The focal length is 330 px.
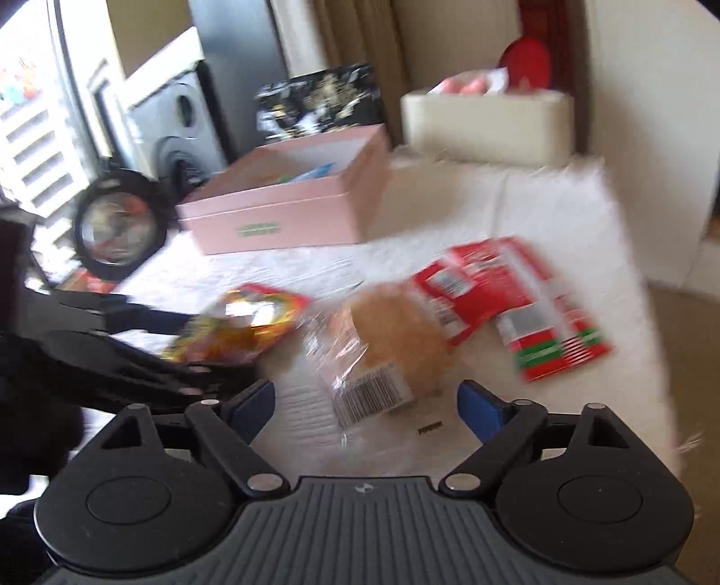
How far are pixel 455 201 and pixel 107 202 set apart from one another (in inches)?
52.81

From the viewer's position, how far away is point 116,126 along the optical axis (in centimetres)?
118.7

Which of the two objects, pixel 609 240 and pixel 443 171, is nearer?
pixel 609 240

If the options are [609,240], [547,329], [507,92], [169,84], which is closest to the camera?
[547,329]

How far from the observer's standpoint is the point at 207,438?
6.8cm

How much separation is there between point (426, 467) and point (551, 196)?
1.023 feet

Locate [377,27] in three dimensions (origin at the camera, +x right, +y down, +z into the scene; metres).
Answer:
(0.029, -0.624, 0.565)

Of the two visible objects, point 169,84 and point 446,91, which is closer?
point 446,91

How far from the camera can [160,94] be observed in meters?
0.770

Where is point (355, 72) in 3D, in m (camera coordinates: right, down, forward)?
(-0.013, -0.340, 0.407)

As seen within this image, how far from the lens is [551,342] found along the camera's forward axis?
0.563ft

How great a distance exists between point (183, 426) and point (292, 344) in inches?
5.72

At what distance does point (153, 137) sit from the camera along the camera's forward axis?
3.082 ft

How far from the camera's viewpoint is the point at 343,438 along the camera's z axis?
0.163 meters

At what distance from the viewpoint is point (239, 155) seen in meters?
0.857

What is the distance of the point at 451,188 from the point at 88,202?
1.352 meters

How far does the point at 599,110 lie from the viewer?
62.6 cm
